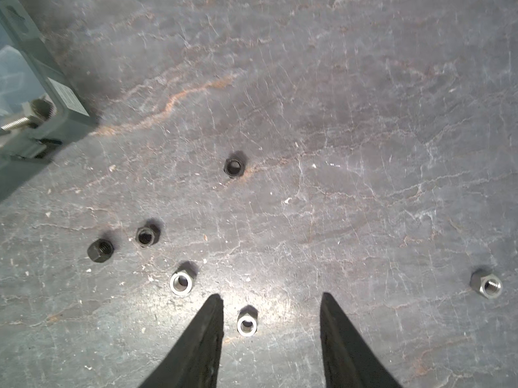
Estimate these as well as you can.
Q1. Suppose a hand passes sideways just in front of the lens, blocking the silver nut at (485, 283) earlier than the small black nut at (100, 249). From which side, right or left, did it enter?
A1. right

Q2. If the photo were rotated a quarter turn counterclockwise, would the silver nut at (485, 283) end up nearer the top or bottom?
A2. top

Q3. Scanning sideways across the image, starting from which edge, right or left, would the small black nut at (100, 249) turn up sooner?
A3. left

